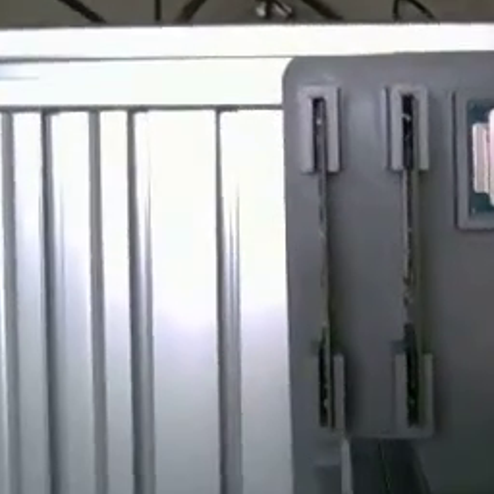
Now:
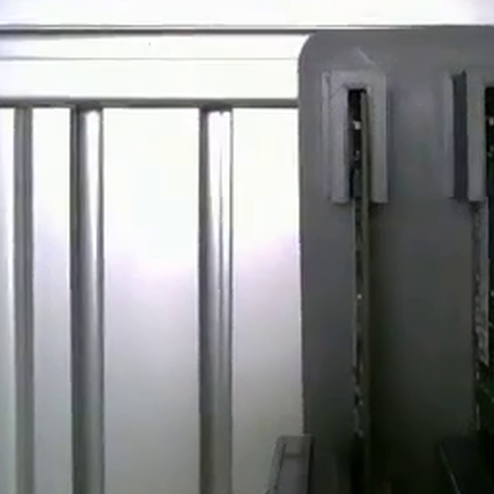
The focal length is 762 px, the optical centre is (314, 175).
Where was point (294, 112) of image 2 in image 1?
[280, 112]
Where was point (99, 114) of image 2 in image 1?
[145, 115]
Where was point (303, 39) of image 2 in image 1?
[285, 62]
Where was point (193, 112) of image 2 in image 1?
[211, 113]
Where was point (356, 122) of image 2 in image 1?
[318, 119]
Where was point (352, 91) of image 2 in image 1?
[314, 99]
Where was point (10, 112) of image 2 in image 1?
[85, 114]
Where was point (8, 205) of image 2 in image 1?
[84, 179]
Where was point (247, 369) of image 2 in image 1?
[250, 289]
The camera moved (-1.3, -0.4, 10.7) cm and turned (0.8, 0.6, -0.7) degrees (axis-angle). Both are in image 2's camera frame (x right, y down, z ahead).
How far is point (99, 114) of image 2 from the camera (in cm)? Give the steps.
Match in image 1: (145, 115)
Lens distortion: small
With the camera's turn undone = (145, 115) rotated by (-0.8, -0.6, 0.7) degrees = (137, 123)
Shift in x = 137 - 99 = 38 px
Pixels from centre = 137 - 314 = -177 px
Depth = (focal length * move right - pixels from centre * move ahead) / shift = (762 * (-1.3) - (-177) * 10.7) / 38 = (-990.6 - (-1893.9)) / 38 = 903.3 / 38 = 23.8 cm
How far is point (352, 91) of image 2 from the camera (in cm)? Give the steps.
Match in image 1: (314, 99)
Lens distortion: small
With the camera's turn undone = (314, 99) rotated by (-0.8, -0.6, 0.7) degrees = (307, 110)
Shift in x = 307 - 352 = -45 px
Pixels from centre = 307 - 314 = -7 px
Depth = (focal length * move right - pixels from centre * move ahead) / shift = (762 * (-1.3) - (-7) * 10.7) / (-45) = (-990.6 - (-74.9)) / (-45) = -915.7 / (-45) = 20.3 cm
